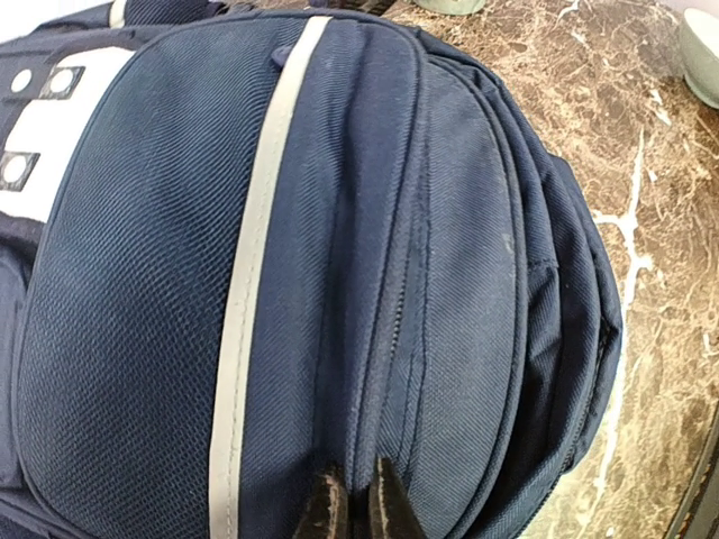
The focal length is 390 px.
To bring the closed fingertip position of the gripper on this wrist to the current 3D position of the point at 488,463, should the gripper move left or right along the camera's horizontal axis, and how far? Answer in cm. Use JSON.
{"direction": "right", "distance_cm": 3.9}

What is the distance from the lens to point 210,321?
0.320 ft

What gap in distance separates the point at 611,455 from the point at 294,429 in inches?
7.00

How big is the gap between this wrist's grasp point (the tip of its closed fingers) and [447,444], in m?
0.026

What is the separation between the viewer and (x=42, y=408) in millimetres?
73

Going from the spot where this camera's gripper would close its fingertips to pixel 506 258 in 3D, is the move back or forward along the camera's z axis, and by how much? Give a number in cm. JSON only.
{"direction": "forward", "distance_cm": 2.3}

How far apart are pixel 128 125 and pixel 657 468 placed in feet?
0.982

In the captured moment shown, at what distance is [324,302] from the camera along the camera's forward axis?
102 millimetres

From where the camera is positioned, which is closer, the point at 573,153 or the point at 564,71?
the point at 573,153

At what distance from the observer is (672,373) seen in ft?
0.546

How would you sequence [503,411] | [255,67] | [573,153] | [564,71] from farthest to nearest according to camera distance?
[564,71] > [573,153] > [255,67] > [503,411]

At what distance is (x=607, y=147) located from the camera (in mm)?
225

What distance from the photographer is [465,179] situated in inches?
4.81

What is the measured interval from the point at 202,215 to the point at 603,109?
297 mm

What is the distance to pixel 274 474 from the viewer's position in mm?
86

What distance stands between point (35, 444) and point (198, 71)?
0.137 meters

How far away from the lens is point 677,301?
18.0 centimetres

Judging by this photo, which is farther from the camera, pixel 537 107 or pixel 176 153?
pixel 537 107

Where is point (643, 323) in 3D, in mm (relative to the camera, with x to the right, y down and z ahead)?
(173, 31, 180)

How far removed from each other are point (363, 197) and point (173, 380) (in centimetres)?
6.8

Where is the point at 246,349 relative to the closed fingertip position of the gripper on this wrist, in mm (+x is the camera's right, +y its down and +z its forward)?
(-29, -34, 2)

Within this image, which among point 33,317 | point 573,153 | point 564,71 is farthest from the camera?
point 564,71

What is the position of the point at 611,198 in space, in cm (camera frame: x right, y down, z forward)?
(17.3, -4.8, 21.0)

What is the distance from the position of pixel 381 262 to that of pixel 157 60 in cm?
12.7

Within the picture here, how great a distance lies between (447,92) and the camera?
140mm

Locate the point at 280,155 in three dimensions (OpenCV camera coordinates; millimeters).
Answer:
(-21, -35, 113)

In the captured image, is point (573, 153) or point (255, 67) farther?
point (573, 153)
